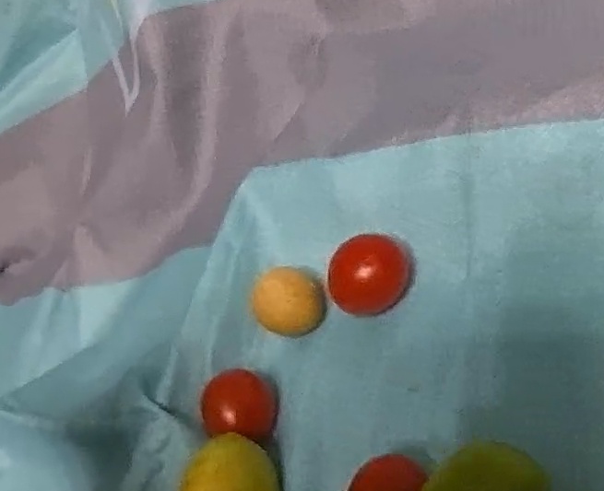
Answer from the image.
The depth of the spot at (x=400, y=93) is 23 centimeters.
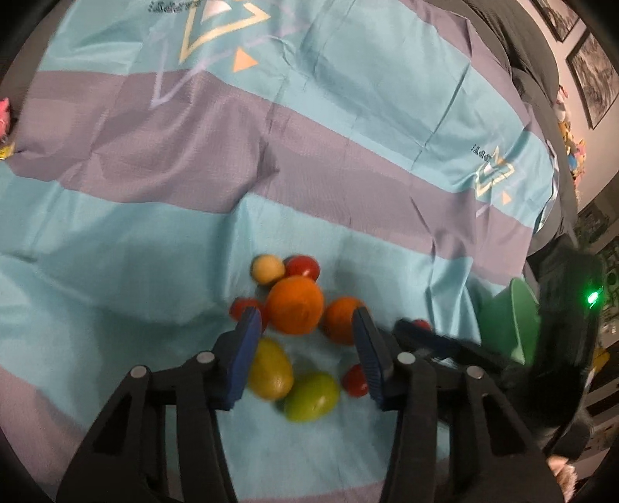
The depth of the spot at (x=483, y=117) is 29 centimeters.
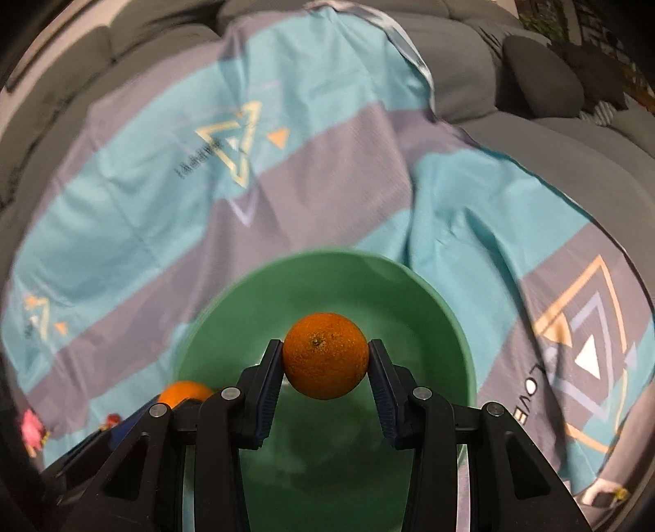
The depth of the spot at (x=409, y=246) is 26 centimeters.
